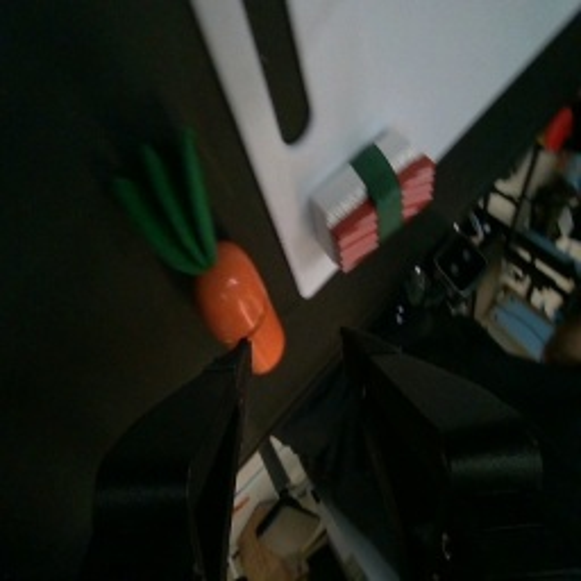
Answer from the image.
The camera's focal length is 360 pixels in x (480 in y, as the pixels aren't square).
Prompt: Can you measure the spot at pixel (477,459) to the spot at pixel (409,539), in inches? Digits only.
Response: 1.5

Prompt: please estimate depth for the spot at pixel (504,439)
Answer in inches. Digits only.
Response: 2.9

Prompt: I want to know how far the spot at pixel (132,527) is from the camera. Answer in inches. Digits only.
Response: 2.7

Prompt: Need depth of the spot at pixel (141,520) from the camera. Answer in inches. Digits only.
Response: 2.7

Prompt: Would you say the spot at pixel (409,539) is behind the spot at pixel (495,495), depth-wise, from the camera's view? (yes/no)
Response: yes

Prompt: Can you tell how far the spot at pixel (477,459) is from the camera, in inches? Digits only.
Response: 2.8

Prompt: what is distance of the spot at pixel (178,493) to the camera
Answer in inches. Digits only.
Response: 2.7

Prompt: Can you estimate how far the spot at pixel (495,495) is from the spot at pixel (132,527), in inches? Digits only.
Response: 2.9

